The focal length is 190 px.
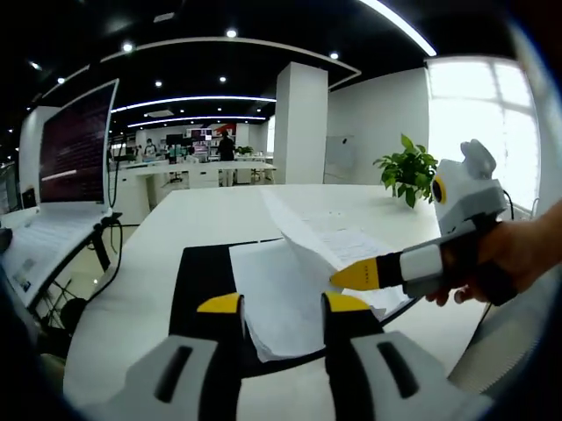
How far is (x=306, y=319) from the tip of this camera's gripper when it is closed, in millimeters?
145

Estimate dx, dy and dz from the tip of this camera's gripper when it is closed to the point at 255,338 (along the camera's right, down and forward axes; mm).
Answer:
(-38, 104, 76)

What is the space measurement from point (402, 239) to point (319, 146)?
2795mm

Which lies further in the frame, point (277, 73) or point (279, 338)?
point (277, 73)

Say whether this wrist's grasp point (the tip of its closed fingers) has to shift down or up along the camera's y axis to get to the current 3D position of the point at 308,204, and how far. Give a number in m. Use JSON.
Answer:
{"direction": "up", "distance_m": 0.081}

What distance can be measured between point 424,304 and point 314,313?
206 millimetres

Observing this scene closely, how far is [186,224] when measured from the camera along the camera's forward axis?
52.5 centimetres

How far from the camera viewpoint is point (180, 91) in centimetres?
366.2

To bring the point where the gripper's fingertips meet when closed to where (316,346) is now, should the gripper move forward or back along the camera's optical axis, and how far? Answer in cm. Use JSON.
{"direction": "forward", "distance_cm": 6.5}

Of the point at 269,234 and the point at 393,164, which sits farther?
the point at 393,164

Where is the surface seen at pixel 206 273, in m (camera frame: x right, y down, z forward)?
(-0.144, 0.119, 0.314)

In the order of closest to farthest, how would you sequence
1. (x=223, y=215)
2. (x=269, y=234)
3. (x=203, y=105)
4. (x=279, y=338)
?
(x=279, y=338) → (x=269, y=234) → (x=223, y=215) → (x=203, y=105)

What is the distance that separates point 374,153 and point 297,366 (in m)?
3.221

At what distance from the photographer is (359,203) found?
84.2 centimetres

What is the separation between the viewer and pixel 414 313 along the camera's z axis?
21.0 cm

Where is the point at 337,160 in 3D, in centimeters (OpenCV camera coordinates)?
(108.4, -99.5, 346.8)

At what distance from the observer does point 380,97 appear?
8.013 feet

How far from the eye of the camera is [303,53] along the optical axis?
2339mm

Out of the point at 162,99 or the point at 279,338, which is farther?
the point at 162,99

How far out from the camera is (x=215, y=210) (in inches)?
26.23

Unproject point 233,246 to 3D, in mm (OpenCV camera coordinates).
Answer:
(-118, 85, 422)

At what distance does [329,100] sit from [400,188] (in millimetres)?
3945

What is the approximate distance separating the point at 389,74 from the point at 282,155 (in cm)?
245.9

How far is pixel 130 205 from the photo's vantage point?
1.865 meters

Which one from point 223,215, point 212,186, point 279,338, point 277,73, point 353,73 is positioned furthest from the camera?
point 277,73

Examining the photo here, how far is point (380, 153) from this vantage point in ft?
8.656

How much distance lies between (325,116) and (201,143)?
10.666 ft
